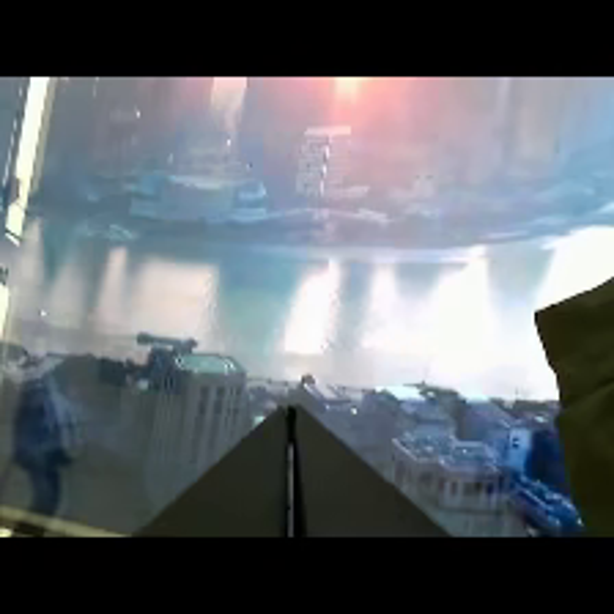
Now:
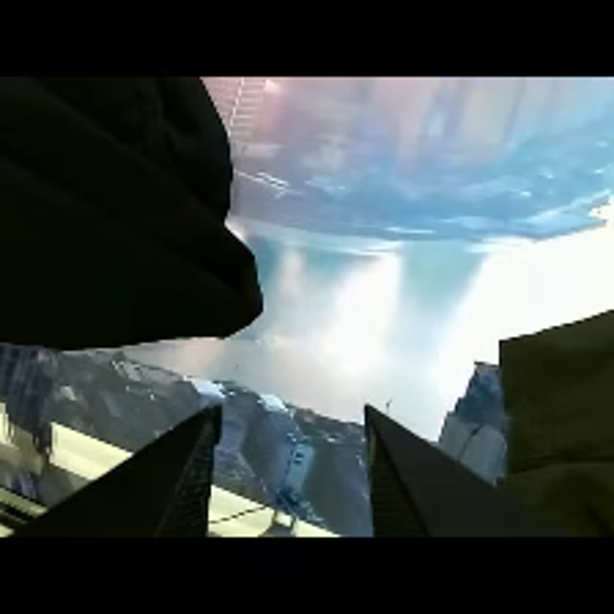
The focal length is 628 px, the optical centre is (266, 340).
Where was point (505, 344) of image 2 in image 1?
[541, 314]
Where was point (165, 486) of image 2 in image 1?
on the gripper
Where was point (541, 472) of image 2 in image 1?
[592, 397]
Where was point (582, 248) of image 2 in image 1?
[583, 235]
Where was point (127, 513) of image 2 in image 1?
on the gripper
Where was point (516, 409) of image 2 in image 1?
[559, 361]
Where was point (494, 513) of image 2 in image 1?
on the gripper
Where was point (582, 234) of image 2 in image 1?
[581, 225]
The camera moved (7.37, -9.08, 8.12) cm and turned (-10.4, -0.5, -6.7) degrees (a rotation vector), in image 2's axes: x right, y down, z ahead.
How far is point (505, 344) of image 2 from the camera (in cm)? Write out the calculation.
Match in image 1: (541, 314)
Lens distortion: small
Corrected for the turn = (541, 314) rotated by (10.4, 0.5, 6.7) degrees = (561, 231)
Disparity in y = 231 - 344 = -113 px
Pixels from centre = 231 - 340 = -109 px
Depth = (focal length × move down - pixels from centre × move ahead) / disparity = (628 × (-9.08) - (-109) × 8.12) / (-113) = (-5702.24 - (-885.08)) / (-113) = -4817.16 / (-113) = 42.6 cm
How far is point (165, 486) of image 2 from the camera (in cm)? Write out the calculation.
Match in image 1: it moves with the camera, so can't triangulate
Depth ≈ 11.8 cm
